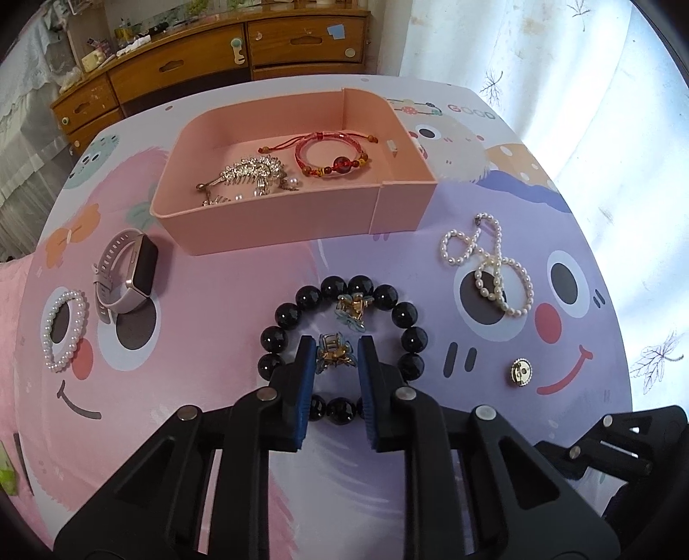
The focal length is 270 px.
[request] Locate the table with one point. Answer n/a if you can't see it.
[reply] column 215, row 276
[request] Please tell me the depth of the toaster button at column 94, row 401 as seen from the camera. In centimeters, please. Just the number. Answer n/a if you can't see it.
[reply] n/a
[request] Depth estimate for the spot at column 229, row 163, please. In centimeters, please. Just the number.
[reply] 21.2
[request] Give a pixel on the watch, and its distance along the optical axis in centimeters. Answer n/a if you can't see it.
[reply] column 127, row 276, 13.5 cm
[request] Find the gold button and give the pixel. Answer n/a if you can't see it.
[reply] column 521, row 371
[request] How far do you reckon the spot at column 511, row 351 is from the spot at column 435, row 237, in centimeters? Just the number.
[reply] 10.1
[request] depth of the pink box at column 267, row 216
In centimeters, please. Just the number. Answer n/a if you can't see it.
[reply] 15.0
